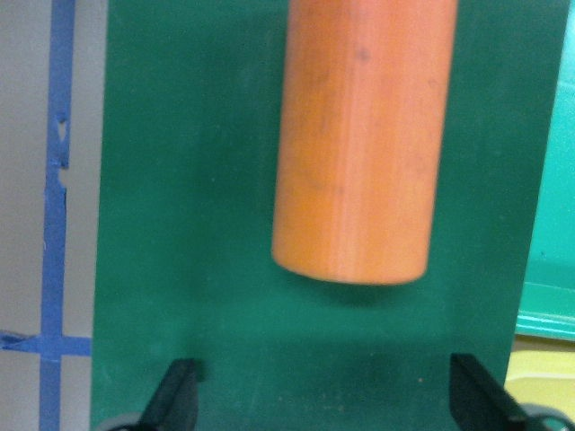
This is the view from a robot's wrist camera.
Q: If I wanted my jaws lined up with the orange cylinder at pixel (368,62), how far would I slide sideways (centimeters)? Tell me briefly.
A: From here, 1 centimeter to the right.
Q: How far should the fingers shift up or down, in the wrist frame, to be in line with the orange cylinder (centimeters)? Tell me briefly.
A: I'd say 10 centimeters up.
